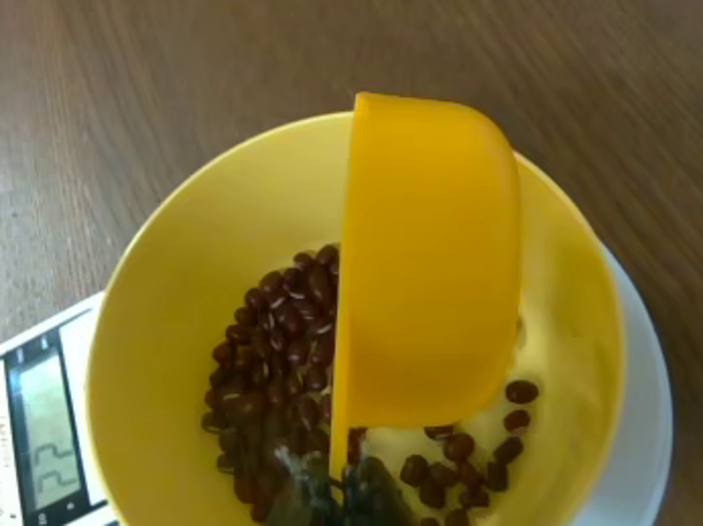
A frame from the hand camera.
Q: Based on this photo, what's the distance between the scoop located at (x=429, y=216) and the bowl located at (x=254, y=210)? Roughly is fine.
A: approx. 8 cm
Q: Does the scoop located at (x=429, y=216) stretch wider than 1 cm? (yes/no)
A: yes
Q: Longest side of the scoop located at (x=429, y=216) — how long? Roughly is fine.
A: approx. 6 cm
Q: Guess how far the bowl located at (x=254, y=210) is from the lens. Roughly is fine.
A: approx. 18 cm
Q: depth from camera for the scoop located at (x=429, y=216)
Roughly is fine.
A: approx. 11 cm
